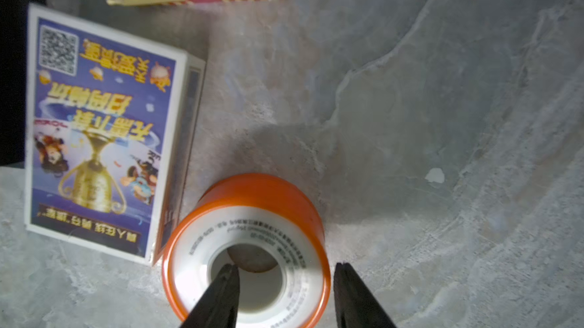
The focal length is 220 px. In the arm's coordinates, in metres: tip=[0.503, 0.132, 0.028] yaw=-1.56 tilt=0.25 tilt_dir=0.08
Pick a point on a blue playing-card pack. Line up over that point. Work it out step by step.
Blue playing-card pack: at (101, 131)
Going straight down, the gripper lands at: (283, 276)
Gap right in the picture ≈ -0.076 m
Gap up in the picture ≈ 0.056 m
Picture right, in the arm's axes = (cos(yaw), sin(yaw)) = (cos(-1.56), sin(-1.56)) = (0.011, -1.000)
Picture up, in the arm's axes = (-sin(yaw), cos(yaw)) = (1.000, 0.011)
Move = gap right × picture right + gap up × picture up = -0.076 × (0.011, -1.000) + 0.056 × (1.000, 0.011) = (0.055, 0.077) m
Target = tip + move = (0.503, 0.132) + (0.055, 0.077) = (0.558, 0.209) m
Length of the move = √(0.055² + 0.077²) = 0.095 m
Lined up already (within 0.02 m)? 0.095 ≥ 0.02, so no
